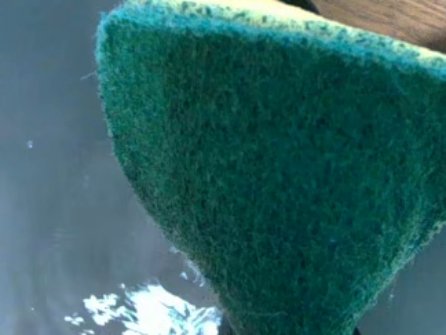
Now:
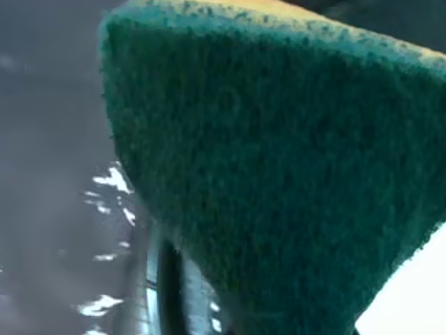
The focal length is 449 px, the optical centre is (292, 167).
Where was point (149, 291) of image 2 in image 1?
hidden
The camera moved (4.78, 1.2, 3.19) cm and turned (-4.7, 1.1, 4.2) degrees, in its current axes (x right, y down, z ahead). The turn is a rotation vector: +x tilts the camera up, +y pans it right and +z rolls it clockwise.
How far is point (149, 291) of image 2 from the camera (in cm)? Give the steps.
In image 1: hidden, so can't triangulate
Estimated depth ≈ 23.0 cm
